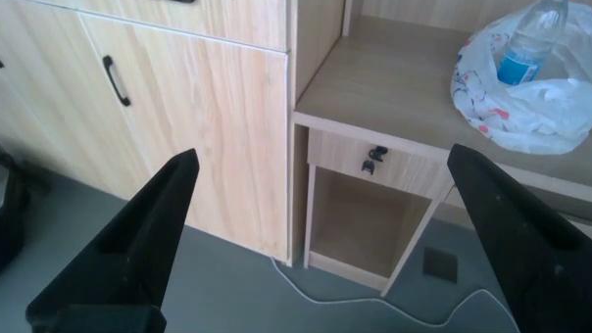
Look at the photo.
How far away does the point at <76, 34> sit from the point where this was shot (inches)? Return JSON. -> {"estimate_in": 26.1}
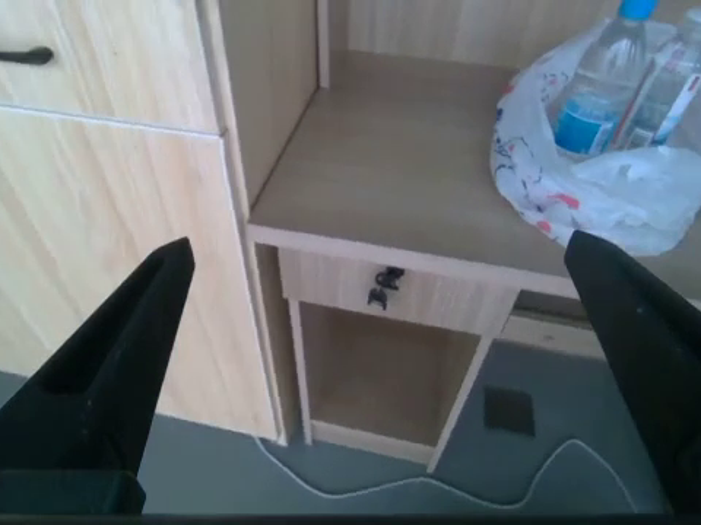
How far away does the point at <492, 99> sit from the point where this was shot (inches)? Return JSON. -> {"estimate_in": 28.8}
